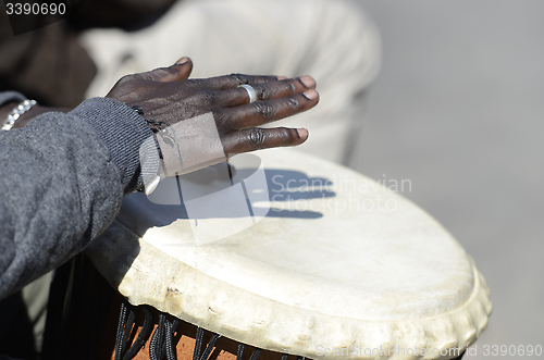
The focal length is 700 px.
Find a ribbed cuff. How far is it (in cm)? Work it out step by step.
Pixel: (119, 135)
Edge pixels: (98, 98), (143, 185)
Size in pixels = √((143 - 98)² + (185 - 98)²) = 98 px
Physical size ≈ 8.5 cm
Distance = focal length × physical size / size in pixels = 700 × 8.5 / 98 = 60.7 cm
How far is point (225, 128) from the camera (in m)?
0.682
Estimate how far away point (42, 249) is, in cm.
55.7
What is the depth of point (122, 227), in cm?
66.8
